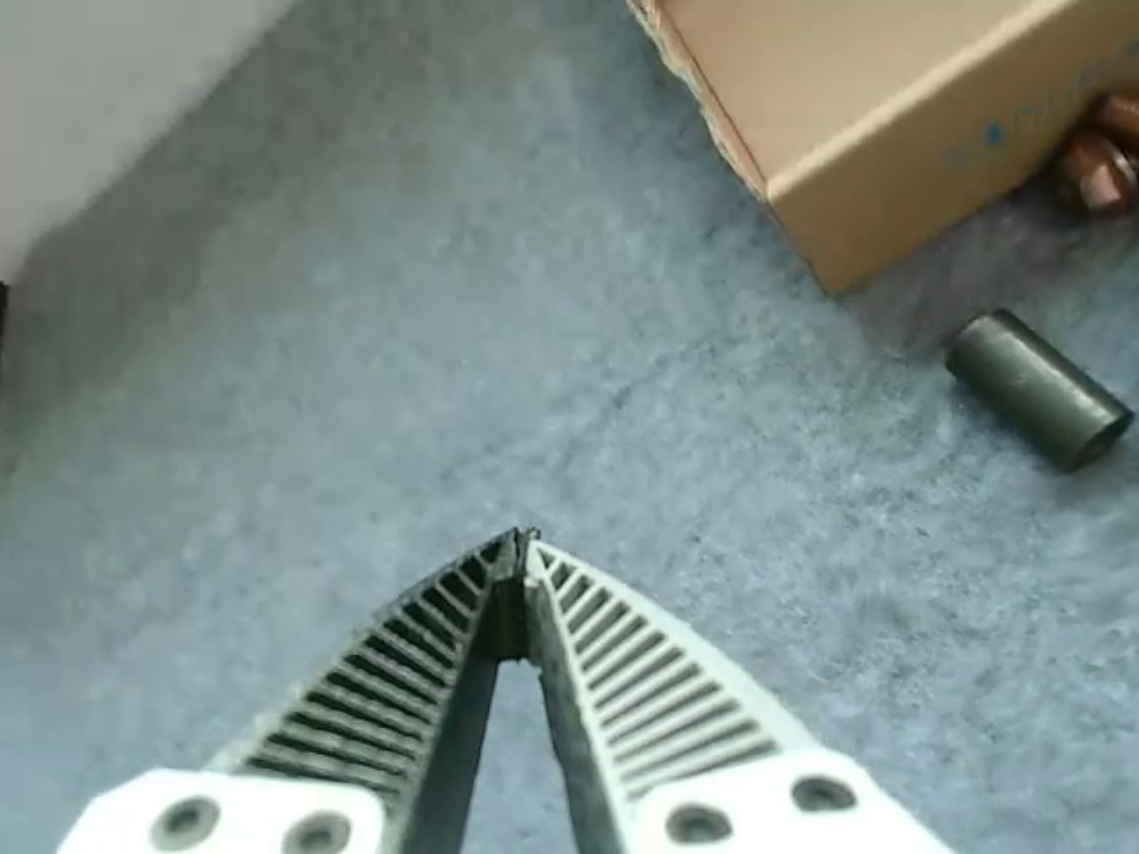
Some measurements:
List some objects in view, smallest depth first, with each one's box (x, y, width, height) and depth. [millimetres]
- cardboard box: [632, 0, 507, 292], 162 mm
- dark metal cylinder: [947, 311, 187, 159], 165 mm
- copper pipe fitting: [1093, 94, 46, 64], 170 mm
- copper pipe fitting: [1057, 132, 82, 83], 173 mm

